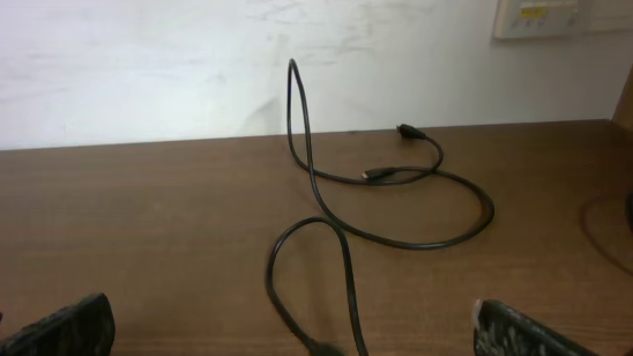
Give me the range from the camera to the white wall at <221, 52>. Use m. Approx. 0.555 m.
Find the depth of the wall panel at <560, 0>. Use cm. Approx. 55.2 cm.
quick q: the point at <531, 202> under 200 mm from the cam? Nope.
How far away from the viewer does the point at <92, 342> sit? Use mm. Approx. 83 mm.
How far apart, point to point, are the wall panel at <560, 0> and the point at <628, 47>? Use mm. Approx. 158 mm.
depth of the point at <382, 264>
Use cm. Approx. 35.5 cm.
